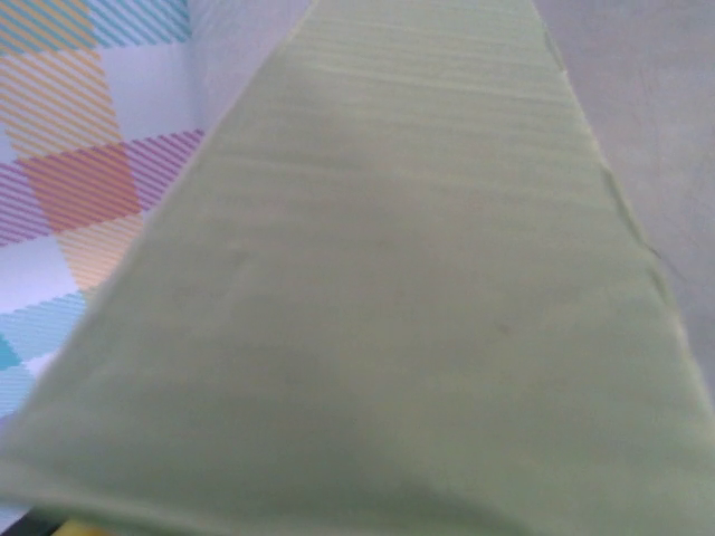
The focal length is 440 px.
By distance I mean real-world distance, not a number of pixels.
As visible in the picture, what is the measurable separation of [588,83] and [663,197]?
4.0 centimetres

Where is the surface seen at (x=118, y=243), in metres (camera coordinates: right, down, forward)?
(-0.267, -0.029, 0.500)

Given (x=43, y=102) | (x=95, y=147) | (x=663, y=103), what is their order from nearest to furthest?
(x=663, y=103) < (x=43, y=102) < (x=95, y=147)

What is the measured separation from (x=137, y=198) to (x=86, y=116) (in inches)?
4.02

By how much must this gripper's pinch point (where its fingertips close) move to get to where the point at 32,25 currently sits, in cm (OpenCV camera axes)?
(-24.7, -22.3, 24.2)

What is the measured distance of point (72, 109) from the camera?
0.386 meters

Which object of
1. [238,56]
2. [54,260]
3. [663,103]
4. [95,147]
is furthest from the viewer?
[54,260]

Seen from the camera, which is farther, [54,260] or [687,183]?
[54,260]

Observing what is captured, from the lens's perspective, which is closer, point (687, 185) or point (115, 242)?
point (687, 185)

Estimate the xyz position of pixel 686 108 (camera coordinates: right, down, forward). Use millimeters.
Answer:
(87, -42, 114)

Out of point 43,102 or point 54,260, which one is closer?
point 43,102

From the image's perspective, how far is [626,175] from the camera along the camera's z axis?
0.431 ft

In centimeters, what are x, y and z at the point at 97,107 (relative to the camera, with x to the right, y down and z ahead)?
(-23.2, -14.8, 39.6)

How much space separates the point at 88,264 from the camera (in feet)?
1.621

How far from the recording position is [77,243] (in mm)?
472

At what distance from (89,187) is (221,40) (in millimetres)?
212

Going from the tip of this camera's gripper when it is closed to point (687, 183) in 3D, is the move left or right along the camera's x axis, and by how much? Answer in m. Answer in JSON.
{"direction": "right", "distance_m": 0.090}

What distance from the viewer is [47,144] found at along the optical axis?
393mm

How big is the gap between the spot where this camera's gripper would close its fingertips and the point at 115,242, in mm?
490

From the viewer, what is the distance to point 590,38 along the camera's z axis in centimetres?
12.7

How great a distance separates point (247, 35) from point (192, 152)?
0.200 metres

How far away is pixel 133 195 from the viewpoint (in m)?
0.472

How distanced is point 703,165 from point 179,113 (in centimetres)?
44.1

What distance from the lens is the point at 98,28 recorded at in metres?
0.359

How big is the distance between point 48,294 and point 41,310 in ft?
0.086

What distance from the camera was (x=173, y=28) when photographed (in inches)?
15.32
